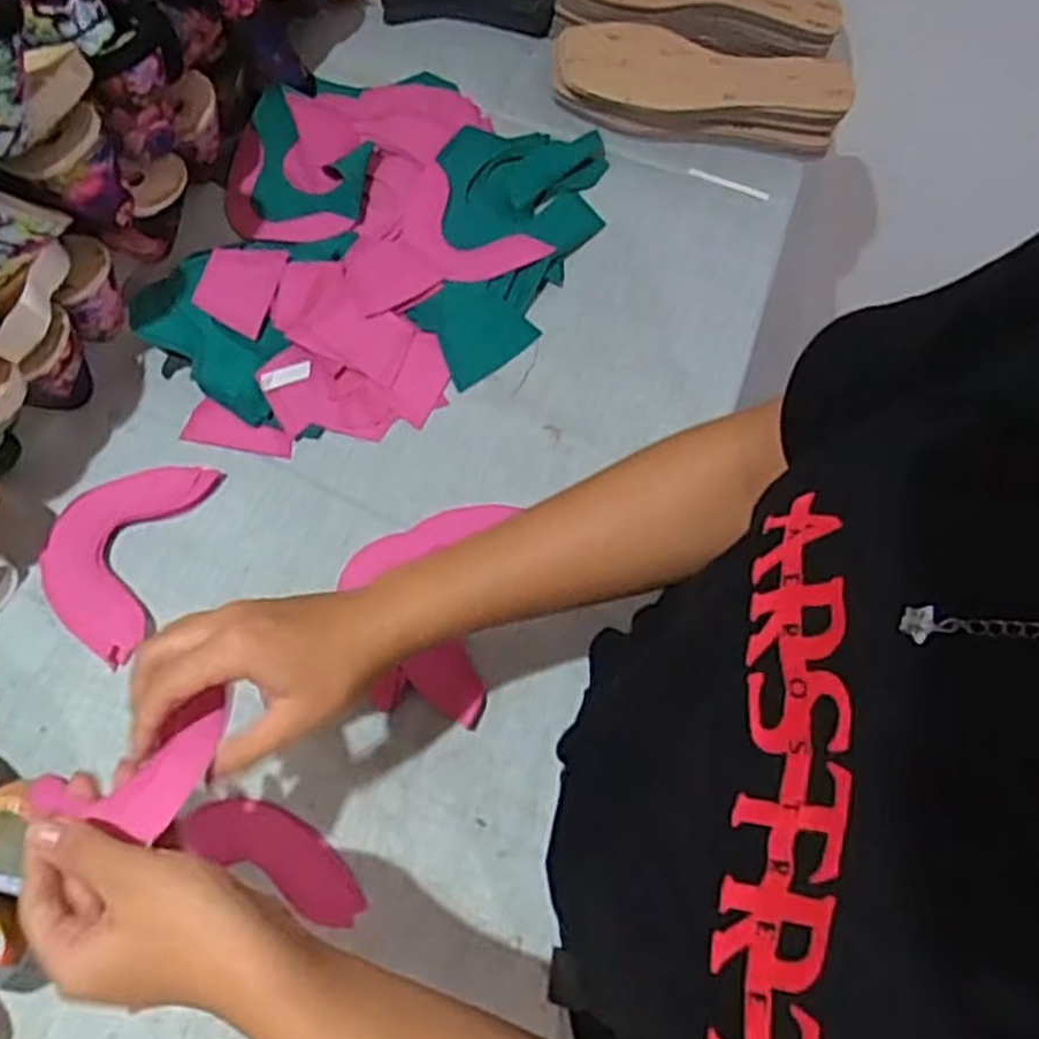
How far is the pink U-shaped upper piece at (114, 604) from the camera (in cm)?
60.2
